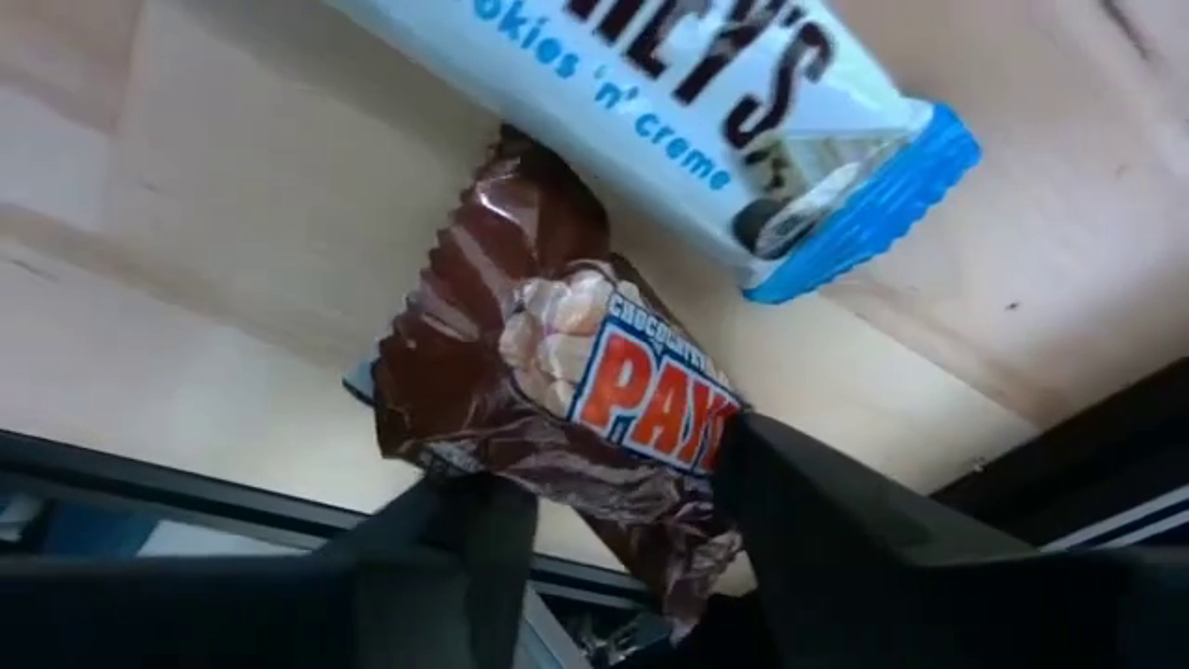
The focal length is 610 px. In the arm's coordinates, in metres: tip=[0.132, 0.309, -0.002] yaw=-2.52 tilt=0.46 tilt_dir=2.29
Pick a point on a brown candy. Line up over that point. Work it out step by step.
Brown candy: at (560, 446)
Spot straight below the gripper: (650, 432)
Error right in the picture ~ -0.016 m
Error up in the picture ~ 0.025 m (measured in the arm's xy plane; from this camera angle, the point appears below the landing spot)
Picture right, in the arm's axes = (cos(yaw), sin(yaw)) = (cos(-2.52), sin(-2.52)) = (-0.813, -0.582)
Picture up, in the arm's axes = (-sin(yaw), cos(yaw)) = (0.582, -0.813)
Move = error right * picture right + error up * picture up = -0.016 * (-0.813, -0.582) + 0.025 * (0.582, -0.813) = (0.028, -0.011) m
New position = tip + move = (0.132, 0.309) + (0.028, -0.011) = (0.160, 0.298) m
Length of the move = sqrt(0.028**2 + (-0.011)**2) = 0.030 m
Lined up to begin with (within 0.02 m)? 0.030 >= 0.02, so no
